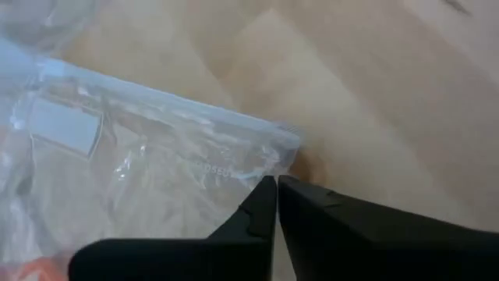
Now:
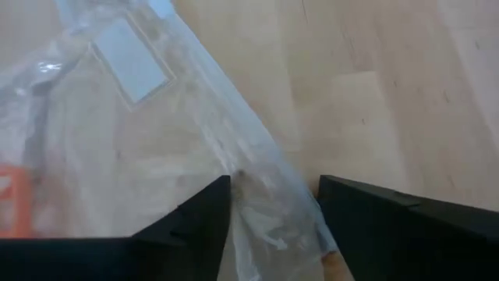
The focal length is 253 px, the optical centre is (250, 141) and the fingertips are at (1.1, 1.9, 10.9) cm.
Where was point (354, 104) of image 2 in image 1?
[267, 48]
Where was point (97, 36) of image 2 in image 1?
[31, 125]
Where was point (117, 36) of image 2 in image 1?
[46, 115]
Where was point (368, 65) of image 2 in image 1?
[263, 6]
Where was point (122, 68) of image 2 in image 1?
[64, 136]
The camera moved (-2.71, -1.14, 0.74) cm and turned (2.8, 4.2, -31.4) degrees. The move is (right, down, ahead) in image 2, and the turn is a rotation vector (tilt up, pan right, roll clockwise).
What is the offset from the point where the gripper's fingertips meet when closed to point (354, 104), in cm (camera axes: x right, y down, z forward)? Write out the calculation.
Match in image 1: (267, 48)
Lens distortion: small
With the camera's turn undone = (267, 48) rotated by (-2.8, -4.2, 31.4) degrees = (291, 79)
Shift in x = 291 − 354 = -63 px
Pixels from centre = 291 − 250 = 41 px
Depth = (focal length × move right − pixels from centre × move ahead) ÷ shift = (253 × (-2.71) − 41 × 0.74) ÷ (-63) = (-685.63 − 30.34) ÷ (-63) = -715.97 ÷ (-63) = 11.4 cm
Right of the camera = (x − centre x) × depth ÷ focal length = (354 − 250) × 11.4 ÷ 253 = 4.7 cm
Down from the camera = (y − centre y) × depth ÷ focal length = (104 − 141) × 11.4 ÷ 253 = -1.7 cm
From the fingertips = (right, down, depth) − fingertips = (4.7, -1.7, 11.4) − (1.1, 1.9, 10.9) = (3.6, -3.6, 0.5) cm
If I closed now, would that point be between the fingertips? no
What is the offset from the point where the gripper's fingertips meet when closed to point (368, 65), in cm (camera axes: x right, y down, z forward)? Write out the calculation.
Match in image 1: (263, 6)
Lens distortion: small
With the camera's turn undone = (263, 6) rotated by (-2.8, -4.2, 31.4) degrees = (308, 43)
Shift in x = 308 − 368 = -60 px
Pixels from centre = 308 − 250 = 58 px
Depth = (focal length × move right − pixels from centre × move ahead) ÷ shift = (253 × (-2.71) − 58 × 0.74) ÷ (-60) = (-685.63 − 42.92) ÷ (-60) = -728.55 ÷ (-60) = 12.1 cm
Right of the camera = (x − centre x) × depth ÷ focal length = (368 − 250) × 12.1 ÷ 253 = 5.6 cm
Down from the camera = (y − centre y) × depth ÷ focal length = (65 − 141) × 12.1 ÷ 253 = -3.6 cm
From the fingertips = (right, down, depth) − fingertips = (5.6, -3.6, 12.1) − (1.1, 1.9, 10.9) = (4.5, -5.5, 1.2) cm
If I closed now, would that point be between the fingertips? no
